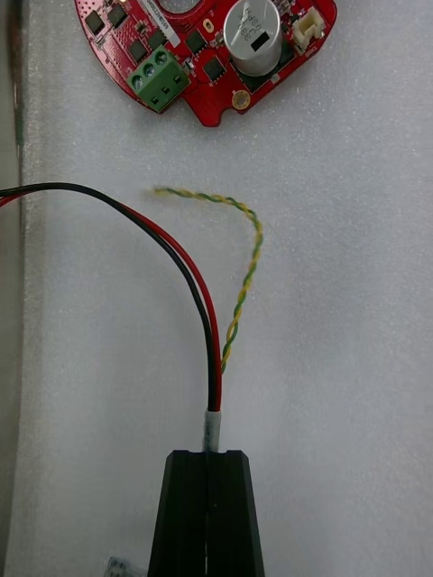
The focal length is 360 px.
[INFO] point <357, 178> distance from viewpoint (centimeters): 12.1
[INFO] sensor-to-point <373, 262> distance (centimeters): 12.4
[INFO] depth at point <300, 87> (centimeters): 11.9
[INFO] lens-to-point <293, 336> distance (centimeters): 13.0
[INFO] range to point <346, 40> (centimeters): 11.5
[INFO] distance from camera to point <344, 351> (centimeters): 12.9
